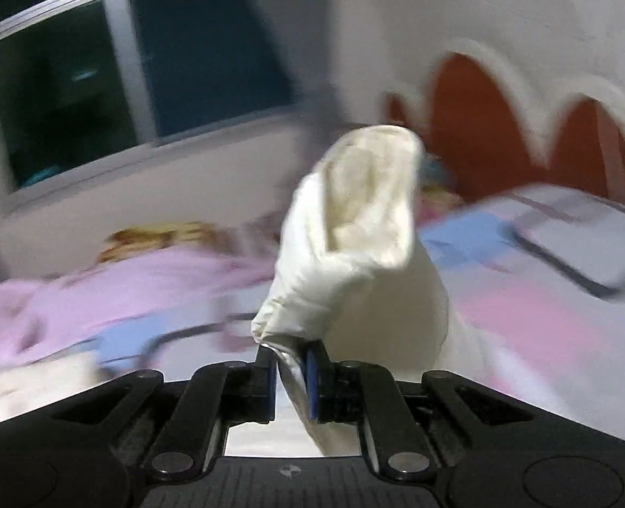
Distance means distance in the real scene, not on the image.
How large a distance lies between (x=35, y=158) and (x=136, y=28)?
2.527 feet

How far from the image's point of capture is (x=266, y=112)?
1.772m

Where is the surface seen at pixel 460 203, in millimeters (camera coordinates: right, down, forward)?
(528, -180, 1363)

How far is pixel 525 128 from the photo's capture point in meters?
0.977

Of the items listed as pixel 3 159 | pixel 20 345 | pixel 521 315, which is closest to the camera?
pixel 521 315

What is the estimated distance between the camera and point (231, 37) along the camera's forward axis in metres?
1.631

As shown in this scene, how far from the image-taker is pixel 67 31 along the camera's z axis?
1404 mm

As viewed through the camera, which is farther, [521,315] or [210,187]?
[210,187]

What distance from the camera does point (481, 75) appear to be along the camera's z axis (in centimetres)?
106.8

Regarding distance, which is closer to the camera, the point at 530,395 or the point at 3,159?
the point at 530,395

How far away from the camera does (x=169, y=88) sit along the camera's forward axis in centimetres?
163.7

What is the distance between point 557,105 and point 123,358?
1074 mm

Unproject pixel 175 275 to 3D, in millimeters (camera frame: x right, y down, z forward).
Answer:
(-288, 46, 815)

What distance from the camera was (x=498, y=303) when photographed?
0.438 m

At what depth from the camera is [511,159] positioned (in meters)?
1.075

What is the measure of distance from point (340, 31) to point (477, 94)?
0.858 m

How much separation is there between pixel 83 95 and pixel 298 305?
1.911 metres

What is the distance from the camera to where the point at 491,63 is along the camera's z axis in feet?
3.311

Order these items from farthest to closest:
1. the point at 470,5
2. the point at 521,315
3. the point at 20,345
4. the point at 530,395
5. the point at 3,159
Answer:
the point at 3,159
the point at 470,5
the point at 20,345
the point at 521,315
the point at 530,395

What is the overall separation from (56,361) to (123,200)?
1.425 m

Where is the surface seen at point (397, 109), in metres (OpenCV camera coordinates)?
(0.377, -0.628, 1.659)

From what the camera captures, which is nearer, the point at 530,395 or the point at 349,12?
the point at 530,395

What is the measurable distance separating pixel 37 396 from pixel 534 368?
0.546 metres
